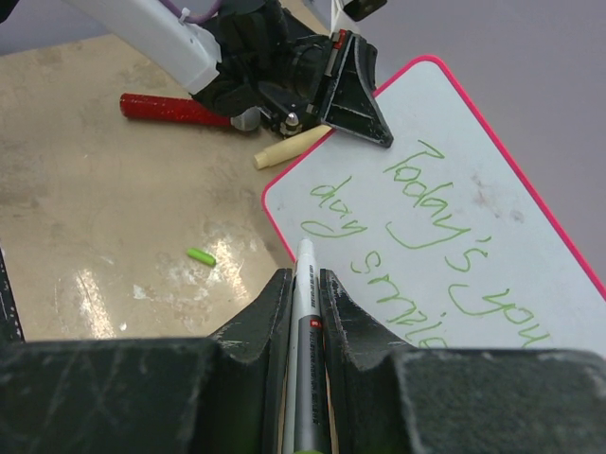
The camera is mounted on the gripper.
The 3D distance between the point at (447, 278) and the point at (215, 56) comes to 0.36 m.
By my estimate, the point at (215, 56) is 0.42 m from the camera.
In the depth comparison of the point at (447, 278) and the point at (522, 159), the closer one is the point at (447, 278).
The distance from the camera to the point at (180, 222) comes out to 0.56 m.
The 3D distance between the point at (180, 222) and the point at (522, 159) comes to 0.55 m.
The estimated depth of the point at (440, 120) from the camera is 0.38 m.
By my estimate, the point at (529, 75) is 0.53 m from the camera.
